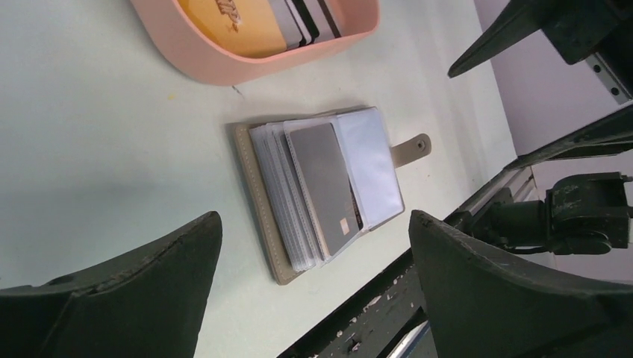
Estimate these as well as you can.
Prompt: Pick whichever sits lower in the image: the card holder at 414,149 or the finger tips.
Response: The finger tips

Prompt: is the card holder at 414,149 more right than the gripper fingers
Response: Yep

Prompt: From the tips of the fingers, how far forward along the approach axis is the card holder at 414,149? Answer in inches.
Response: Around 5.7 inches

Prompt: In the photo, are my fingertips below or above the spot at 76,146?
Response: Below

